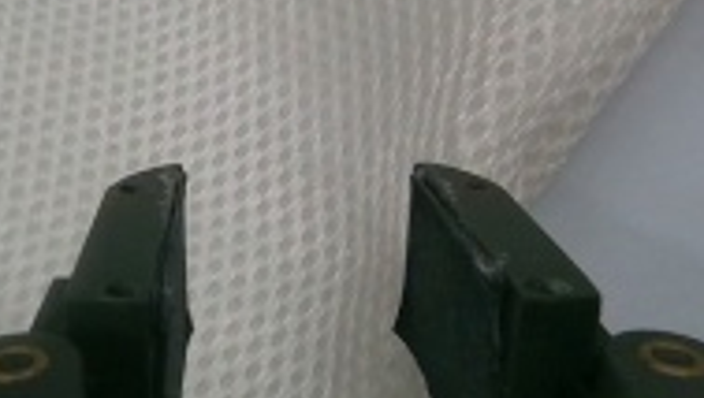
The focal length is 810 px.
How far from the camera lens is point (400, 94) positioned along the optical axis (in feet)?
0.452

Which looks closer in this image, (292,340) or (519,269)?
(519,269)

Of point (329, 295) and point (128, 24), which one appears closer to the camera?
point (329, 295)

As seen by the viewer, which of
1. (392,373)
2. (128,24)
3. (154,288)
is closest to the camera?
(154,288)

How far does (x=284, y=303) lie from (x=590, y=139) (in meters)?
0.066

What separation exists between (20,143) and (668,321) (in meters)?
0.118

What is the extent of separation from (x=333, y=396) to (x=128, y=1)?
9.9 cm

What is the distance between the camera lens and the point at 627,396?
71 mm

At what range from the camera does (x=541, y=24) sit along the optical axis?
0.427 feet

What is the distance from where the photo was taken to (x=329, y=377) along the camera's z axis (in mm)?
109

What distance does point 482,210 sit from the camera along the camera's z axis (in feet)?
0.303

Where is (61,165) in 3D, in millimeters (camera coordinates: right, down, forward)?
(-54, -6, 145)

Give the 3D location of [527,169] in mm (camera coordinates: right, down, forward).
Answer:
(26, -4, 125)

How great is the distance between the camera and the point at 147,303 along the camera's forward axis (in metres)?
0.071

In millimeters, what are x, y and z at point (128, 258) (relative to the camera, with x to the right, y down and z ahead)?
(-22, 6, 78)

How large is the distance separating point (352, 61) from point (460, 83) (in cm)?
2.4

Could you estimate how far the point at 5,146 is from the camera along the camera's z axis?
14.7cm

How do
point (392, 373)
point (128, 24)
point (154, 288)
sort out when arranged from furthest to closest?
point (128, 24) → point (392, 373) → point (154, 288)

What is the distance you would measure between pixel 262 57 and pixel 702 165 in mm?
80

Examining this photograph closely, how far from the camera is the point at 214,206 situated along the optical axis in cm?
13.3

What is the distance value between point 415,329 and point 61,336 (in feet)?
0.155

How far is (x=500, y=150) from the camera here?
0.123m

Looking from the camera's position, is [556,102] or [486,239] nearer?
[486,239]
